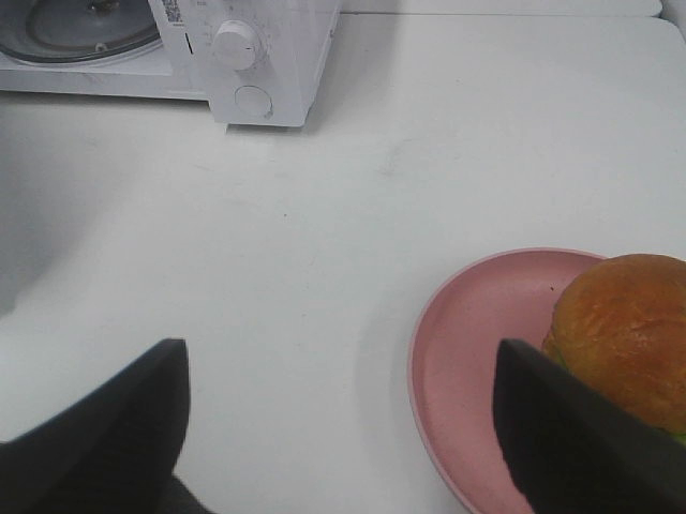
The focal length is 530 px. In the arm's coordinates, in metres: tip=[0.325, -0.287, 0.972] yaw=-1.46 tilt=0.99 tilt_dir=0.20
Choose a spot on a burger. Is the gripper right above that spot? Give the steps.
Burger: pixel (626, 327)
Spot straight below the gripper: below the image
Offset right in the image ≈ 0.132 m
Offset up in the image ≈ 0.078 m
Image right, in the arm's axes = (cos(yaw), sin(yaw)) = (cos(-1.46), sin(-1.46)) = (0.111, -0.994)
Image up, in the arm's axes = (-sin(yaw), cos(yaw)) = (0.994, 0.111)
Move = offset right * image right + offset up * image up = 0.132 * (0.111, -0.994) + 0.078 * (0.994, 0.111) = (0.092, -0.123) m
Target = tip + move = (0.325, -0.287) + (0.092, -0.123) = (0.417, -0.410) m
Length of the move = sqrt(0.092^2 + (-0.123)^2) = 0.154 m
Lined up (within 0.02 m)? 0.154 >= 0.02, so no
